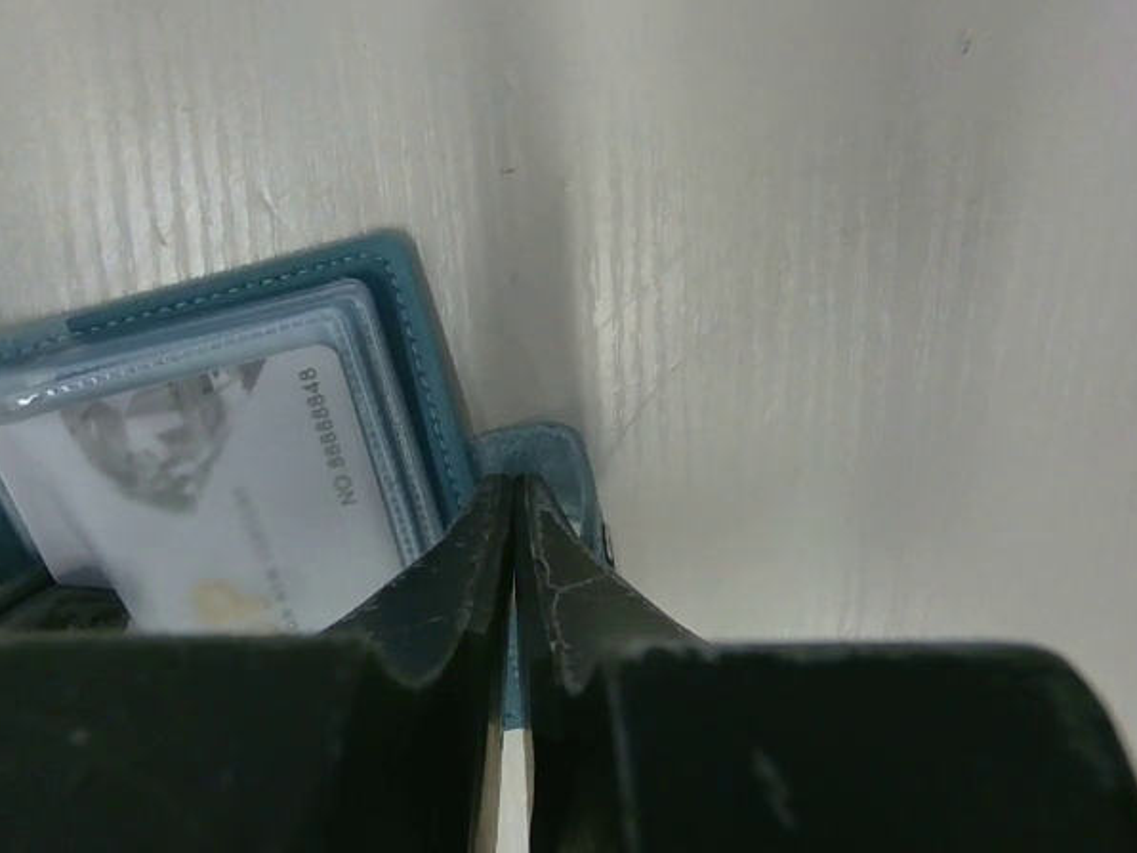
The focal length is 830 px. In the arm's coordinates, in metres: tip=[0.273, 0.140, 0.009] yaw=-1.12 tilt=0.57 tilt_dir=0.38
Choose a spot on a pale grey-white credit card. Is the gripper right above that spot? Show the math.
Pale grey-white credit card: at (195, 479)
Going straight down, the gripper lands at: (505, 480)
Offset right in the picture ≈ -0.050 m
Offset up in the picture ≈ 0.010 m
Picture right, in the arm's axes = (cos(yaw), sin(yaw)) = (cos(-1.12), sin(-1.12)) = (0.436, -0.900)
Picture up, in the arm's axes = (-sin(yaw), cos(yaw)) = (0.900, 0.436)
Move = offset right * picture right + offset up * picture up = -0.050 * (0.436, -0.900) + 0.010 * (0.900, 0.436) = (-0.013, 0.049) m
Goal = tip + move = (0.273, 0.140) + (-0.013, 0.049) = (0.260, 0.189) m
Length of the move = sqrt((-0.013)^2 + 0.049^2) = 0.051 m
Lined up (within 0.02 m)? 0.051 >= 0.02, so no
